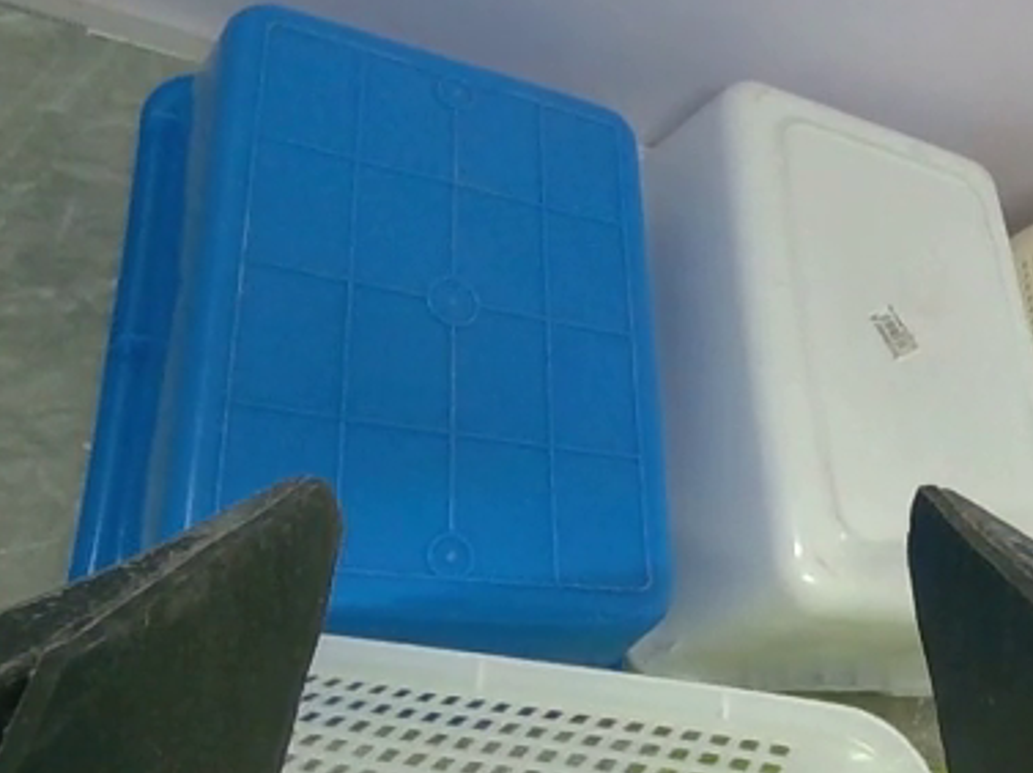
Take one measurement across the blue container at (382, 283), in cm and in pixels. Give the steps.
Physical size ≈ 29.6 cm
Edges: (118, 290), (654, 375)
Size in the image = √((654 − 118)² + (375 − 290)²) = 543 px
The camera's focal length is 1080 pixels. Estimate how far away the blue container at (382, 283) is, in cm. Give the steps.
Depth = focal length × physical size ÷ size in the image = 1080 × 29.6 ÷ 543 = 58.9 cm
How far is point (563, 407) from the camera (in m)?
0.577
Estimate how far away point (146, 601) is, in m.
0.093
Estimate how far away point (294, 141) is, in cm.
55.6
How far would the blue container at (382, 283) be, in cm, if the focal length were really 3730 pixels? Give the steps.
Depth = focal length × physical size ÷ size in the image = 3730 × 29.6 ÷ 543 = 203.3 cm
